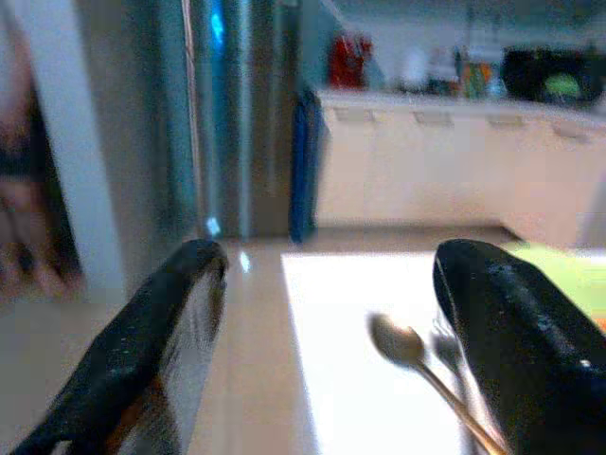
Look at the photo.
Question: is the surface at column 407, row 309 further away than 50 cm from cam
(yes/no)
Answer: no

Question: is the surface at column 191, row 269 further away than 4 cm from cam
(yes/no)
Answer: yes

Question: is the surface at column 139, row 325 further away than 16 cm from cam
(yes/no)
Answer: no

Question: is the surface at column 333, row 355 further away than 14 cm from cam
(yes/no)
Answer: yes

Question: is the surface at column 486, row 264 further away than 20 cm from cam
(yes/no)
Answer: no

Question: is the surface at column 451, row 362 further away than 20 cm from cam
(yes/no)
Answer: yes

